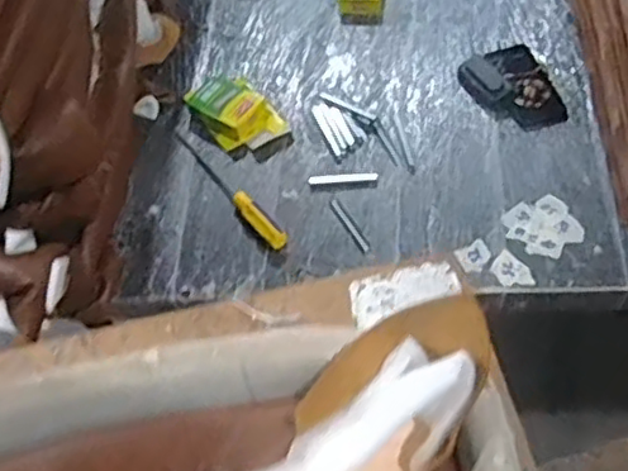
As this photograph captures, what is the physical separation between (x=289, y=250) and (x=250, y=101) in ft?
0.927

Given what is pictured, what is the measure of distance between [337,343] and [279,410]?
6.9 centimetres

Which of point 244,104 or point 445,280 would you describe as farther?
point 244,104

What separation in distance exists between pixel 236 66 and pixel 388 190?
1.247ft

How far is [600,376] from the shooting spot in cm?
165.4

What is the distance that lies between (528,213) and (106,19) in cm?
67.0

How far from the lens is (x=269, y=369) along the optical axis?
59.4 cm

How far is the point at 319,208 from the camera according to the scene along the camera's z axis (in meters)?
1.126

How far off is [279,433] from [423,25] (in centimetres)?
92.3

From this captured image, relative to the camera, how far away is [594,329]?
163.6 cm

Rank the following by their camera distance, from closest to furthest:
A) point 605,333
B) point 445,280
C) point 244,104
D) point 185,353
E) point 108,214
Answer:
point 185,353 < point 445,280 < point 108,214 < point 244,104 < point 605,333

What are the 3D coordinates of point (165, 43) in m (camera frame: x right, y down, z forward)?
(-0.240, -0.310, 1.231)

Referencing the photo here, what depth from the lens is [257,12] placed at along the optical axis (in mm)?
1382

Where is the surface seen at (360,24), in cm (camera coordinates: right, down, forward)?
(8.2, -37.2, 133.3)

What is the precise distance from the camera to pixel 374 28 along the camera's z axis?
4.357ft

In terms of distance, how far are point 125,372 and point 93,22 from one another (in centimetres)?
65.5

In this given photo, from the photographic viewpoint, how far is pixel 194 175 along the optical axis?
3.906ft

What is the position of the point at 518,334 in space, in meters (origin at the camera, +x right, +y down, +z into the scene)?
(0.455, 0.221, 1.665)

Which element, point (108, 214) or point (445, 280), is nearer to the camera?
point (445, 280)

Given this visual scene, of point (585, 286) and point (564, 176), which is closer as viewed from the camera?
point (585, 286)

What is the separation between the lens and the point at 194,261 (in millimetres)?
1101

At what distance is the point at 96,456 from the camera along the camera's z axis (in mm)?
587

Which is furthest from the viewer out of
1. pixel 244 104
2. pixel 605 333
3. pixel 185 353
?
pixel 605 333
